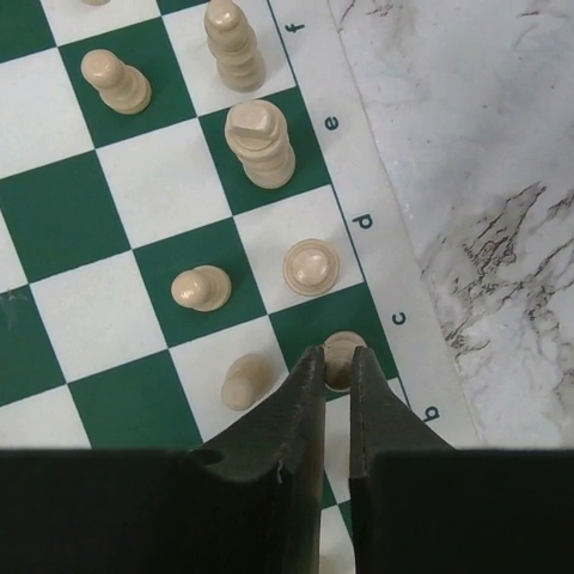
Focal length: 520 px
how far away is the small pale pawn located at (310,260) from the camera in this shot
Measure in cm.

13.9

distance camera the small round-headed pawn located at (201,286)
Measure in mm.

159

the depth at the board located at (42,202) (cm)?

17.7

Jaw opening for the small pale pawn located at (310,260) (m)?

0.015

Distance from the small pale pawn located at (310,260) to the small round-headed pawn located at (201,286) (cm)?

4.1

